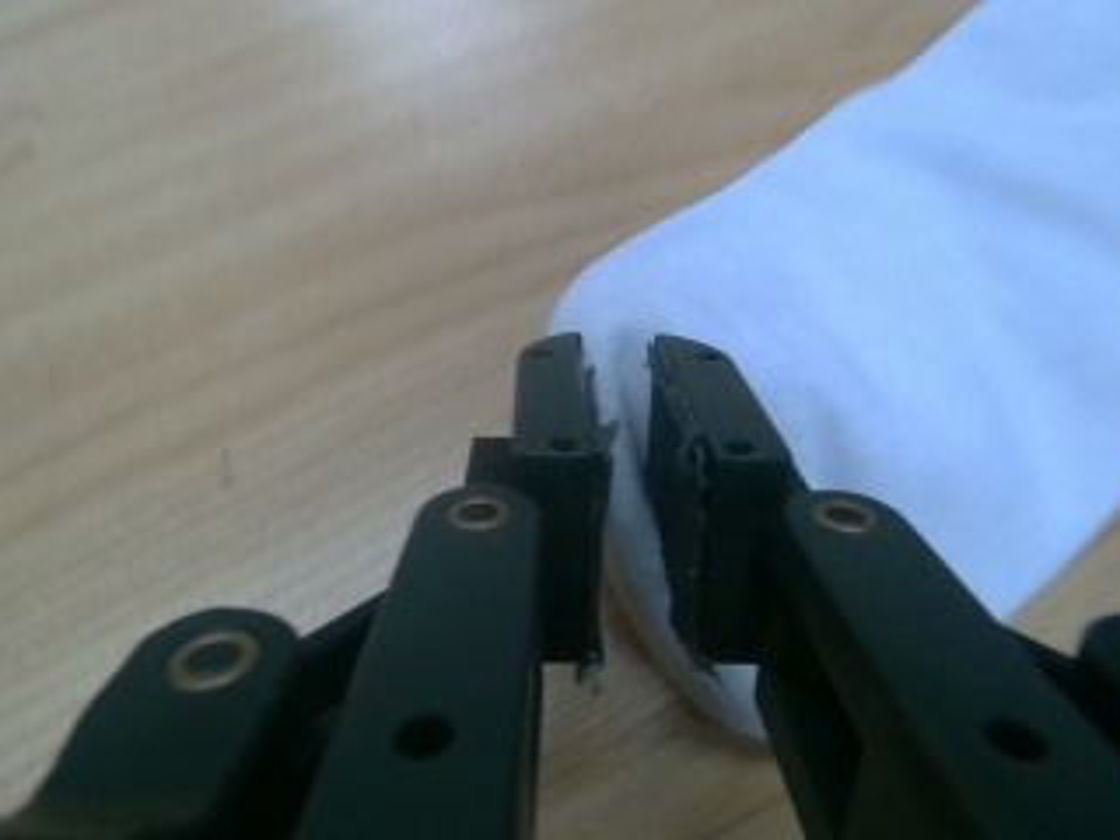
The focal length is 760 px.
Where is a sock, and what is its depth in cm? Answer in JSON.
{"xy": [992, 281], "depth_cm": 13.4}
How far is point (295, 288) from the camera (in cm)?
14.1
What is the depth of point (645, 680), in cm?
11.2
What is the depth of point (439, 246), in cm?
14.3
